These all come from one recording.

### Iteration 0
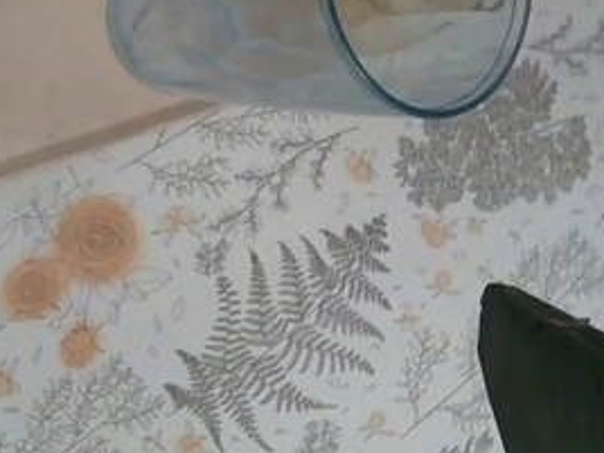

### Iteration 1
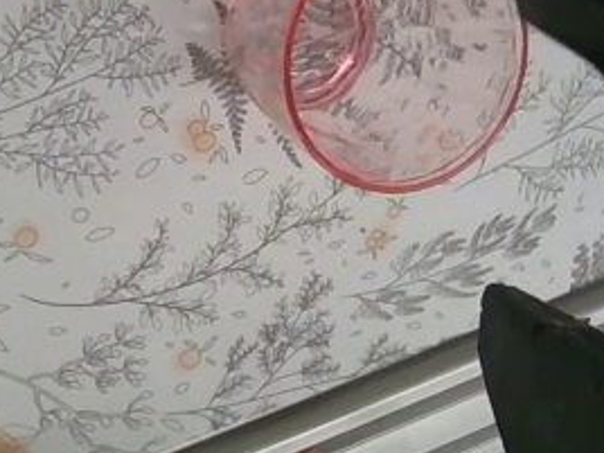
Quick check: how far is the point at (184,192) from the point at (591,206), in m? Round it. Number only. 0.20
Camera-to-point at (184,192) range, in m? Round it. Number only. 0.35
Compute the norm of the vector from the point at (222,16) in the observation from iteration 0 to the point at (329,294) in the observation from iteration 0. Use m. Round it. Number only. 0.26
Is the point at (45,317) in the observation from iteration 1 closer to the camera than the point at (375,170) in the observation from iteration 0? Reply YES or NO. YES
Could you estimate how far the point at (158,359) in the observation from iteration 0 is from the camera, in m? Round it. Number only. 0.47
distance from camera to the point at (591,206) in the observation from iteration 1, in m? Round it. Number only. 0.44
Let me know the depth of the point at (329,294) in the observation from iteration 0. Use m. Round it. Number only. 0.50
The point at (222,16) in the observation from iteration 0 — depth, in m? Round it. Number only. 0.26
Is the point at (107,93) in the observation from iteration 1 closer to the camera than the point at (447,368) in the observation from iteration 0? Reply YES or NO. YES
